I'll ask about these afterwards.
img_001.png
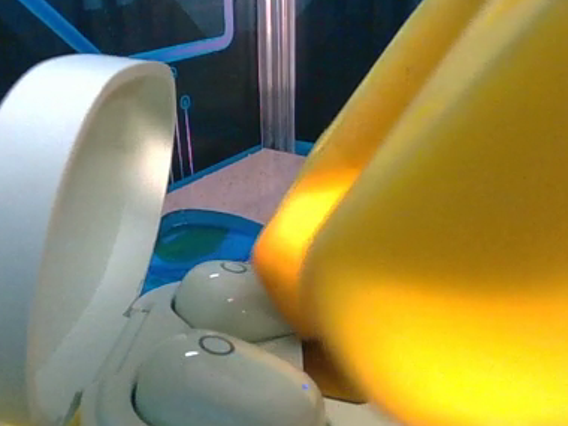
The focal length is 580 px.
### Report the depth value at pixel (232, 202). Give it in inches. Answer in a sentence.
It's about 25.8 in away.

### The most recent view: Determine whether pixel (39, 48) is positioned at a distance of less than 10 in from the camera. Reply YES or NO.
NO

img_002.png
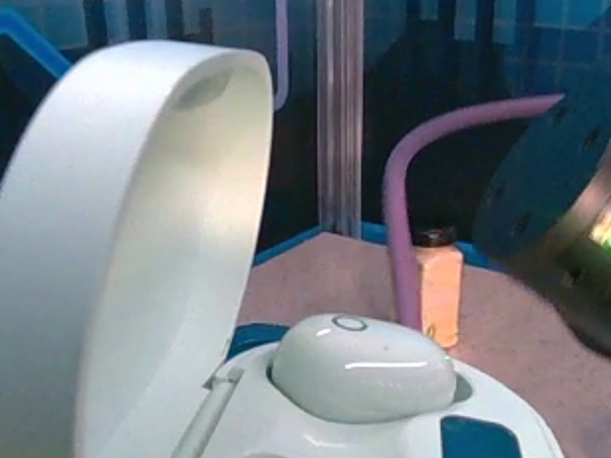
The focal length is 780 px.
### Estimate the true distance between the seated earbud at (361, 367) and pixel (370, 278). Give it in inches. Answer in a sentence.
It comes to 26.8 in.

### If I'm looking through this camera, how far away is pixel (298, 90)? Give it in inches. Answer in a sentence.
I'd say 33.8 in.

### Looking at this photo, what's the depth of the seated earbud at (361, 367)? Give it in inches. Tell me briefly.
Maybe 3.2 in.

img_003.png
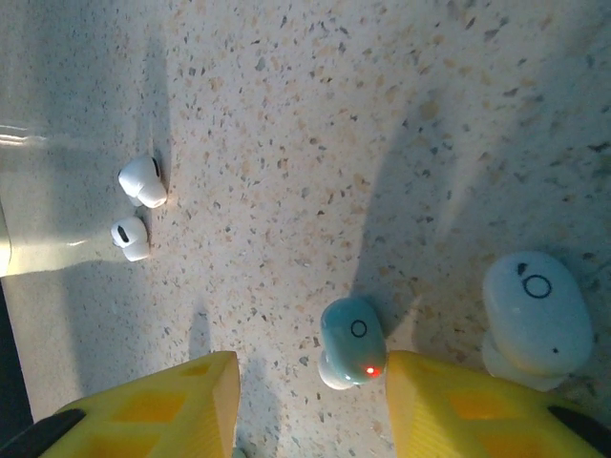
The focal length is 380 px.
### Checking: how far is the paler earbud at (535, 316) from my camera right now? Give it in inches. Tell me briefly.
Somewhere near 2.6 in.

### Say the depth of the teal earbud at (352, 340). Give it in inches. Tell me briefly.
3.6 in, roughly.

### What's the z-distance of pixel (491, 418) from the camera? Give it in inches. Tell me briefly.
Maybe 2.4 in.

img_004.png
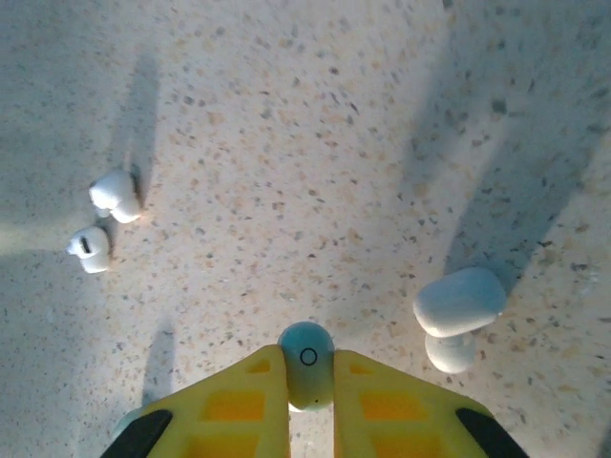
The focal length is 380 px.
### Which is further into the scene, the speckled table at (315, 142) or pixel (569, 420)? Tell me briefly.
The speckled table at (315, 142), by depth.

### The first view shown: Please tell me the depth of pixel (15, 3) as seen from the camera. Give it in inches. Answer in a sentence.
Its depth is about 20.2 in.

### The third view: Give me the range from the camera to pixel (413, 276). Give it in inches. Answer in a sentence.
Its depth is about 3.5 in.

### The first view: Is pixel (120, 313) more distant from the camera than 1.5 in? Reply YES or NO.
YES

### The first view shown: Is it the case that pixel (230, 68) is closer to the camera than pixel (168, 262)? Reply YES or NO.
NO

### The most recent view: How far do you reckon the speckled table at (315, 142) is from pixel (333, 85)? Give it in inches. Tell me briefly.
Around 0.7 in, point to point.

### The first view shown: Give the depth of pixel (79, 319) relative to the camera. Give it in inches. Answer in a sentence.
Its depth is about 2.8 in.

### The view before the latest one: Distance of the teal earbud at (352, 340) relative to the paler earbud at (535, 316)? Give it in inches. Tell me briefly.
Around 1.6 in.

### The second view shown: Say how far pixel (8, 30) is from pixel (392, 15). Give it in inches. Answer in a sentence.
They're about 16.3 in apart.

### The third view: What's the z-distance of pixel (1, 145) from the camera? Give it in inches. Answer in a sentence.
That's 16.4 in.

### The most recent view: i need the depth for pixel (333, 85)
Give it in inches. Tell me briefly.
Close to 4.5 in.

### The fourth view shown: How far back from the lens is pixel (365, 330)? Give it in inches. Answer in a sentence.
Pixel (365, 330) sits about 4.5 in away.

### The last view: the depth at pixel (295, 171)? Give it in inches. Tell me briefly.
Looks like 4.8 in.

